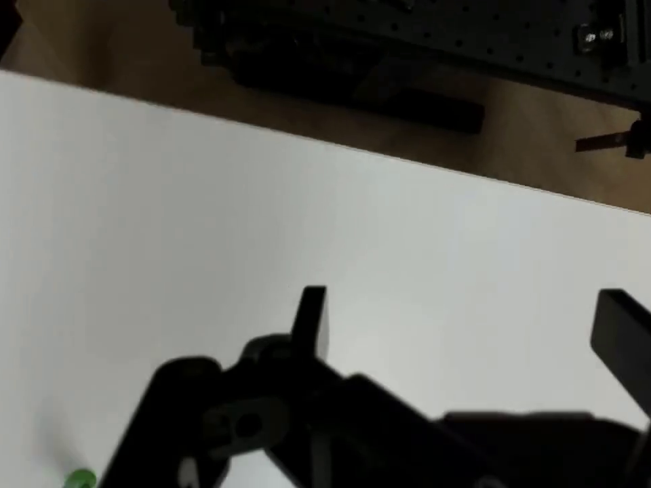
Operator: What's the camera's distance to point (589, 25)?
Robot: 43.8 cm
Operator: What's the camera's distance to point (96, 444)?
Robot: 49.5 cm
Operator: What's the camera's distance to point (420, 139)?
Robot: 122.9 cm
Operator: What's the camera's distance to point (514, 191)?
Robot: 49.1 cm
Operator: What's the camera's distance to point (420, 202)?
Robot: 48.3 cm
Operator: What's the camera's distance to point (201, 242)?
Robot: 47.2 cm
